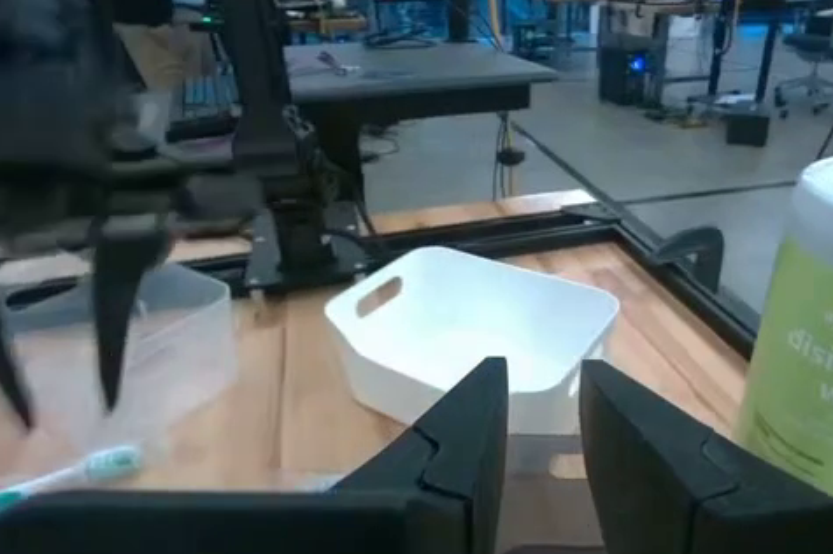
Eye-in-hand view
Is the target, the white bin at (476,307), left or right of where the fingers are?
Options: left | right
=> left
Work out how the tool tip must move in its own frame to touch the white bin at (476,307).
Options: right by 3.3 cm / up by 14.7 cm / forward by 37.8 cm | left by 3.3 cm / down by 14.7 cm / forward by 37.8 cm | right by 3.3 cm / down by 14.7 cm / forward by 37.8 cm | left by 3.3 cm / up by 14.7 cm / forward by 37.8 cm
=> left by 3.3 cm / down by 14.7 cm / forward by 37.8 cm
